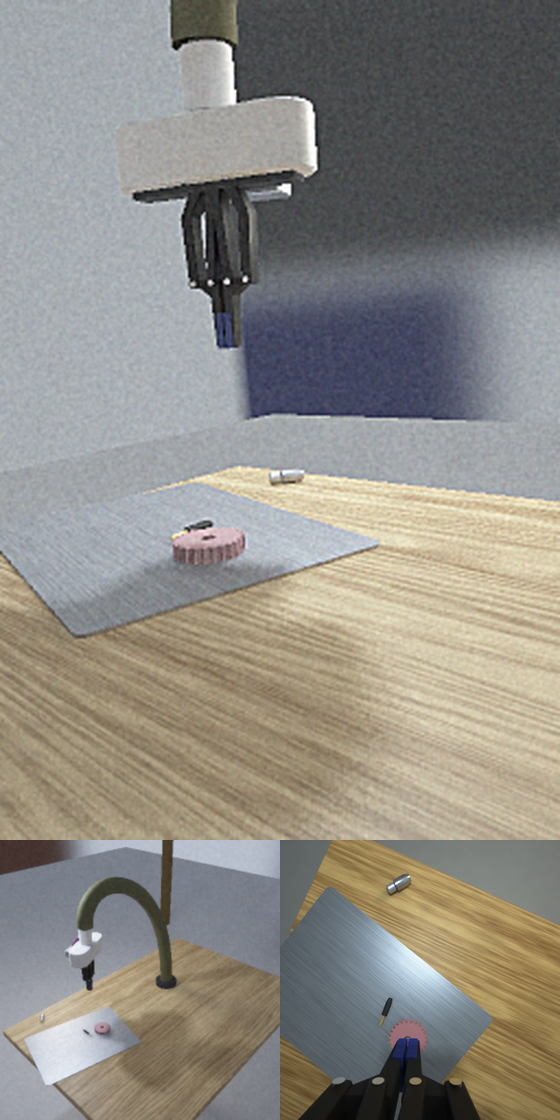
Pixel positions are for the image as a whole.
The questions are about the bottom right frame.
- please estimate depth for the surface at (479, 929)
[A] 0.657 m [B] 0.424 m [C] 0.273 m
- C
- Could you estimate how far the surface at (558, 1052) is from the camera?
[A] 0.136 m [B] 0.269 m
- B
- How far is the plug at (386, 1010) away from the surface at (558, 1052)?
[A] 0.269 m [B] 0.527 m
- A
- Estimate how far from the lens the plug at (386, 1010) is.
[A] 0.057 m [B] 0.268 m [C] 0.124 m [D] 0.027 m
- B
